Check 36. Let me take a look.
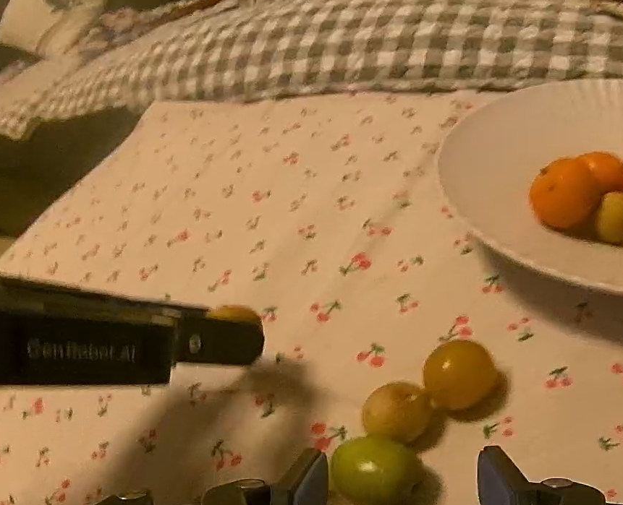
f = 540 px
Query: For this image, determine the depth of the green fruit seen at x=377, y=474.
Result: 17.5 cm.
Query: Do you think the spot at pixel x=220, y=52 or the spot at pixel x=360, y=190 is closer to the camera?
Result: The spot at pixel x=360, y=190.
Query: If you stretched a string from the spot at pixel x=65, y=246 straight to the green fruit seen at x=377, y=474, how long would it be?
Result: 37.7 cm.
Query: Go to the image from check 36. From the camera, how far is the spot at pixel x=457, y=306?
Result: 25.6 cm.
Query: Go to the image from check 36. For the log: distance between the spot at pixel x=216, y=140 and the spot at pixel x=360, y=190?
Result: 21.4 cm.
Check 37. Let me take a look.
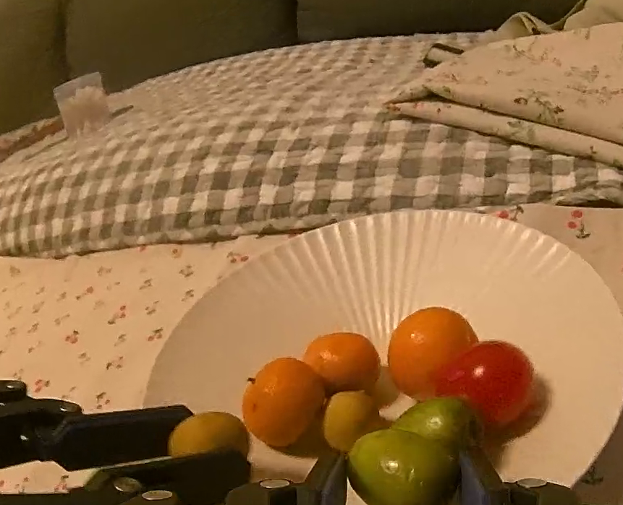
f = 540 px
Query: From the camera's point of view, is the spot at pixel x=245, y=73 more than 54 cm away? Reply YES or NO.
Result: YES.
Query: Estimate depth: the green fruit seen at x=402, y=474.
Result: 12.2 cm.
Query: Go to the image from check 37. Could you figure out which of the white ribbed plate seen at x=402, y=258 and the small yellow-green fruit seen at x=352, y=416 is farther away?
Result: The white ribbed plate.
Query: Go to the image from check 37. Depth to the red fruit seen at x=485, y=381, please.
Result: 18.7 cm.
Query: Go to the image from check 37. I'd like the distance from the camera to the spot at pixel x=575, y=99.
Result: 35.8 cm.
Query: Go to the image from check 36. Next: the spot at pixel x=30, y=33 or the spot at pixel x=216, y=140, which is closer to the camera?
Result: The spot at pixel x=216, y=140.
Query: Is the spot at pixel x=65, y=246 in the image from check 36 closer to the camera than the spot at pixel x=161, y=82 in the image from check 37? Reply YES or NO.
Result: YES.
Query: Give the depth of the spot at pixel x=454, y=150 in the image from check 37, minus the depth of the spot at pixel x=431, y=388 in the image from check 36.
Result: 16.7 cm.
